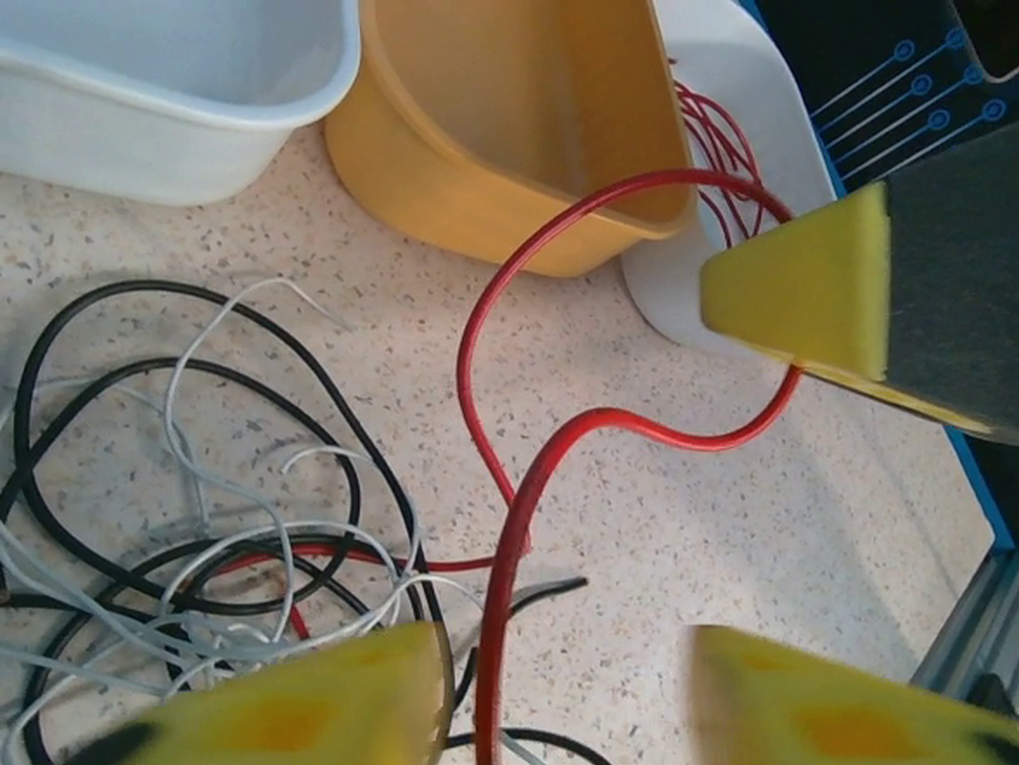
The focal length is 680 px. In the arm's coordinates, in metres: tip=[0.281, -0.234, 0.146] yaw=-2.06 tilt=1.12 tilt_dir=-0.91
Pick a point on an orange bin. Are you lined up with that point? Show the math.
Orange bin: pixel (490, 111)
Going straight down, the gripper lands at: (251, 712)
Offset right in the picture ≈ 0.052 m
Offset up in the picture ≈ 0.278 m
Picture right, in the arm's axes = (cos(yaw), sin(yaw)) = (cos(-2.06), sin(-2.06)) = (-0.470, -0.883)
Picture up, in the arm's axes = (-sin(yaw), cos(yaw)) = (0.883, -0.470)
Move = offset right × picture right + offset up × picture up = 0.052 × (-0.470, -0.883) + 0.278 × (0.883, -0.470) = (0.221, -0.177) m
New position = tip + move = (0.281, -0.234) + (0.221, -0.177) = (0.502, -0.411) m
Length of the move = √(0.221² + (-0.177)²) = 0.283 m
Lined up (within 0.02 m)? 0.283 ≥ 0.02, so no
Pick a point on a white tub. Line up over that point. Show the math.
White tub: pixel (163, 102)
Going straight down, the gripper lands at: (251, 712)
Offset right in the picture ≈ -0.069 m
Offset up in the picture ≈ 0.126 m
Picture right, in the arm's axes = (cos(yaw), sin(yaw)) = (cos(-2.06), sin(-2.06)) = (-0.470, -0.883)
Picture up, in the arm's axes = (-sin(yaw), cos(yaw)) = (0.883, -0.470)
Move = offset right × picture right + offset up × picture up = -0.069 × (-0.470, -0.883) + 0.126 × (0.883, -0.470) = (0.144, 0.002) m
New position = tip + move = (0.281, -0.234) + (0.144, 0.002) = (0.425, -0.232) m
Length of the move = √(0.144² + 0.002²) = 0.144 m
Lined up before the move (within 0.02 m)? 0.144 ≥ 0.02, so no
